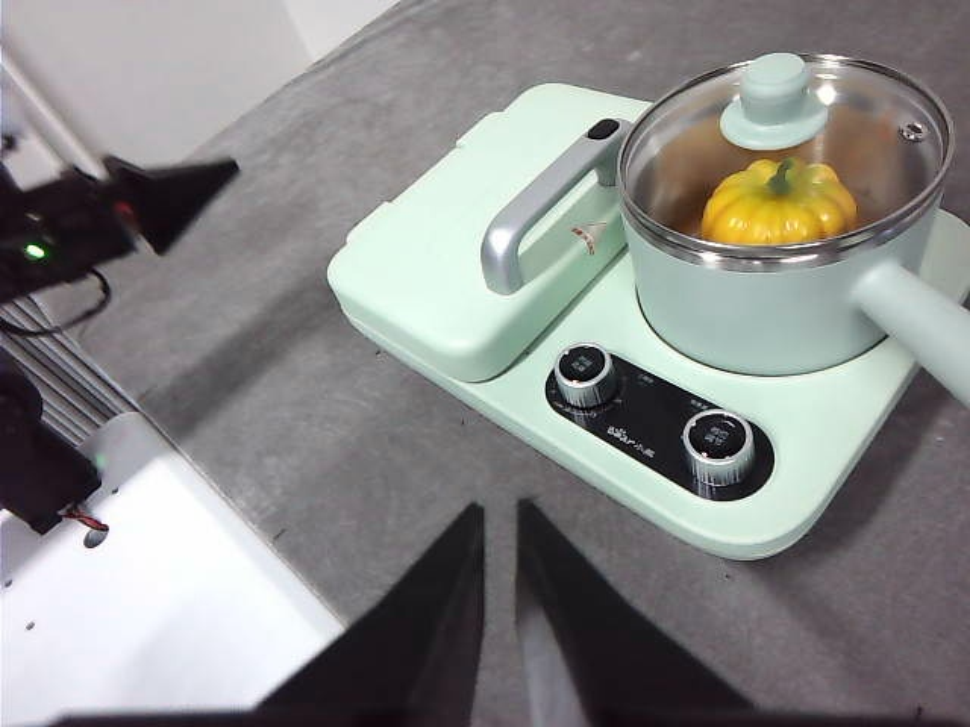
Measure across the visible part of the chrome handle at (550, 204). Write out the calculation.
True size: about 13.5 cm
Edges: (484, 277), (627, 120)
Size in pixels = sqrt((627 - 484)^2 + (277 - 120)^2) = 212 px
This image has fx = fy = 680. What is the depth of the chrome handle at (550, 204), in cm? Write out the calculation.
Depth = focal length * true size / size in pixels = 680 * 13.5 / 212 = 43.3 cm
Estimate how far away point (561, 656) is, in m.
0.08
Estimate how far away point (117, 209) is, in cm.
41.8
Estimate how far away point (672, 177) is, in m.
0.39
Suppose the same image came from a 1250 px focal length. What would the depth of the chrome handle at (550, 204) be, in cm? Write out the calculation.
Depth = focal length * true size / size in pixels = 1250 * 13.5 / 212 = 79.6 cm
